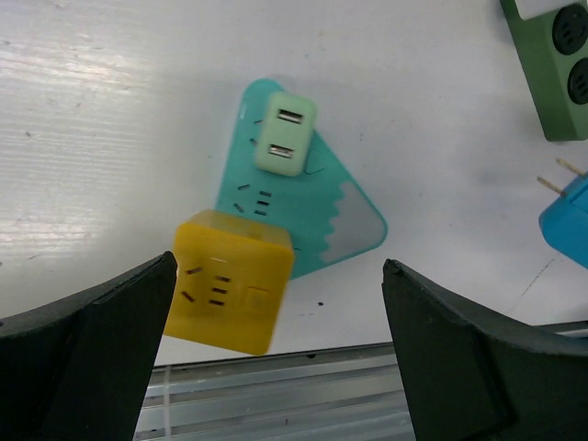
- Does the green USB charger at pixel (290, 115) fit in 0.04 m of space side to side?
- Yep
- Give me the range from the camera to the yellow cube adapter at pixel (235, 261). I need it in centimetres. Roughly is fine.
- Roughly 18 cm
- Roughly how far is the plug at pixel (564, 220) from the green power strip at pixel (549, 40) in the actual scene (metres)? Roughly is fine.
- Roughly 0.18 m
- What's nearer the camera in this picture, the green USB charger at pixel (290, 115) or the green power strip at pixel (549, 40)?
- The green USB charger
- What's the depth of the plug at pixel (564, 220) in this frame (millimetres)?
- Roughly 192 mm
